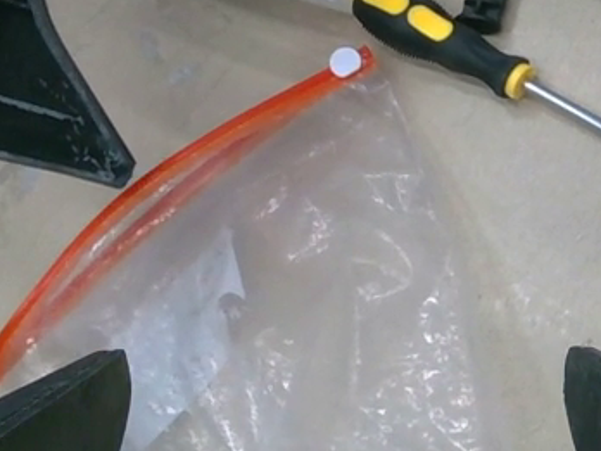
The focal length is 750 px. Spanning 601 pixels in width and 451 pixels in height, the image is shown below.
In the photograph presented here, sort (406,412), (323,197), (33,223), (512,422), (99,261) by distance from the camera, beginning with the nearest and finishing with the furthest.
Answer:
(512,422) < (406,412) < (323,197) < (99,261) < (33,223)

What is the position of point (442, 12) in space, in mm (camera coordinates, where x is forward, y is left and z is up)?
(350, -68, 102)

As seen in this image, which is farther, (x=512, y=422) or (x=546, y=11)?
(x=546, y=11)

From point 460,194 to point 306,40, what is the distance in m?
0.14

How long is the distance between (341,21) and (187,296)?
0.570 ft

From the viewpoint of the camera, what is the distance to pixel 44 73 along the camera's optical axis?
0.30m

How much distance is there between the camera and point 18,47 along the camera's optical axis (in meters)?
0.29

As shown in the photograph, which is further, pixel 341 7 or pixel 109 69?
pixel 109 69

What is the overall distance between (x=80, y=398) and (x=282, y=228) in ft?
0.91

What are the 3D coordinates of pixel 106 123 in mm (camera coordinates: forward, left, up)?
(321, 82, 44)

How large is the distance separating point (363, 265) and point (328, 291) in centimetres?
2.2

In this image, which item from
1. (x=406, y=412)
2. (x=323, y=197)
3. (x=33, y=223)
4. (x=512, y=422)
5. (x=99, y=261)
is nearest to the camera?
(x=512, y=422)

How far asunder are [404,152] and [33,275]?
0.857 feet

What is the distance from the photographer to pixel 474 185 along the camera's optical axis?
344mm

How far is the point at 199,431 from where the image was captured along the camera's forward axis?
1.287 feet

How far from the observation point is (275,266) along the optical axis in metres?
0.39

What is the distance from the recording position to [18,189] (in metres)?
0.52

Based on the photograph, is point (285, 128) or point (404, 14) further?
point (285, 128)

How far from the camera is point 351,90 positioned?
0.39m

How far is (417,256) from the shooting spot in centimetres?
35.1

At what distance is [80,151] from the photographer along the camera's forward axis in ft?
1.05

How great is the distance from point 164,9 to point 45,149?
211mm

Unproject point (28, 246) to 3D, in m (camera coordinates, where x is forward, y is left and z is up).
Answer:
(0.501, 0.176, -0.013)
